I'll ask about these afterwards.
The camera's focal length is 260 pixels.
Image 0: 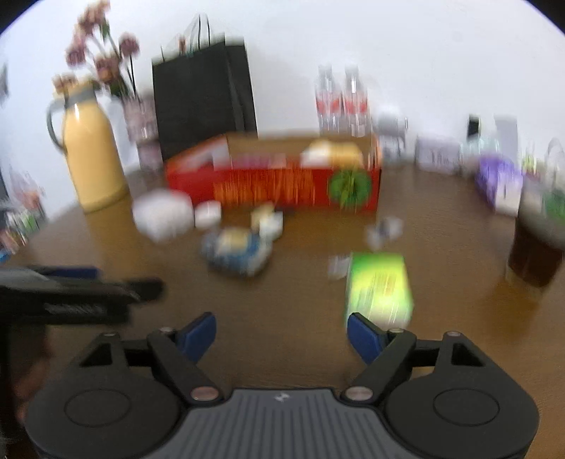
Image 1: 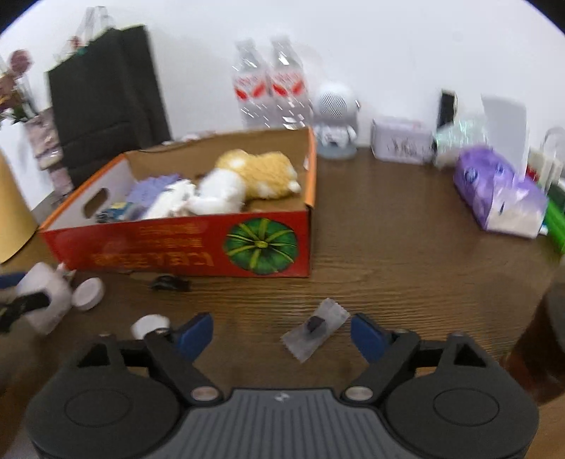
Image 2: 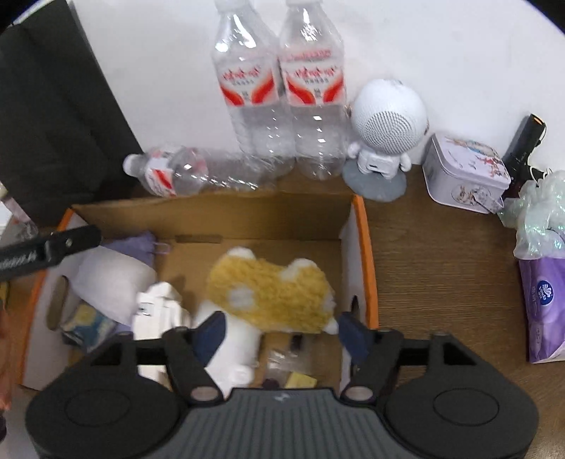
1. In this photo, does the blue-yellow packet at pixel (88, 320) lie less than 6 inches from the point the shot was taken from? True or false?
false
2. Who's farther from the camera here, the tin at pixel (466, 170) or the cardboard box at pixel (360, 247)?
the tin
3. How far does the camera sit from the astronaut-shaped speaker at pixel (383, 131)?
8.6 inches
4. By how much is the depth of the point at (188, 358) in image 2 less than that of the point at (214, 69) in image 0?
16.2 inches
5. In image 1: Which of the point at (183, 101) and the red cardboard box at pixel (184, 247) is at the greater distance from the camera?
the point at (183, 101)
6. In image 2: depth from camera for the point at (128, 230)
10.7 inches
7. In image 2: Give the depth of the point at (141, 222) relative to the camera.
10.2 inches
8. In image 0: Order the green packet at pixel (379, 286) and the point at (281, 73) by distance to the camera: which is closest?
the green packet at pixel (379, 286)
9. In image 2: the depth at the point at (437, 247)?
10.1 inches
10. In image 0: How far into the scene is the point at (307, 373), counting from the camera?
6.5 inches
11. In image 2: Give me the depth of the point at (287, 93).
8.5 inches
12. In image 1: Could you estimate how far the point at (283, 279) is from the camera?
9.0 inches
